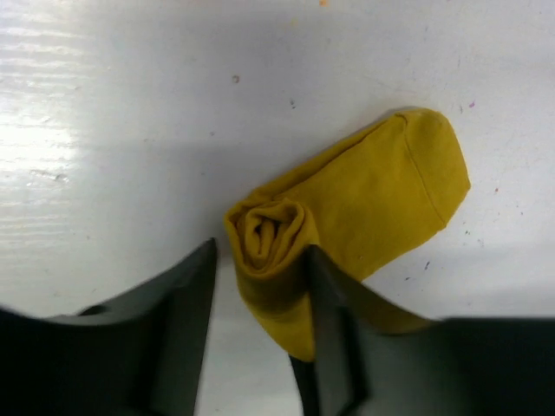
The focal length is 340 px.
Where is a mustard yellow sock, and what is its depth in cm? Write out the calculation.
Location: (373, 197)
Opposite edges: (248, 307), (441, 114)
Size in pixels = √((441 − 248)² + (307 − 114)²) = 273 px
Physical size ≈ 12.5 cm
Distance from the camera = focal length × physical size / size in pixels = 340 × 12.5 / 273 = 15.6 cm
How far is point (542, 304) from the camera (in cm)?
30.5
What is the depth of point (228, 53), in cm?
12.4
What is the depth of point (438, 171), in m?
0.167
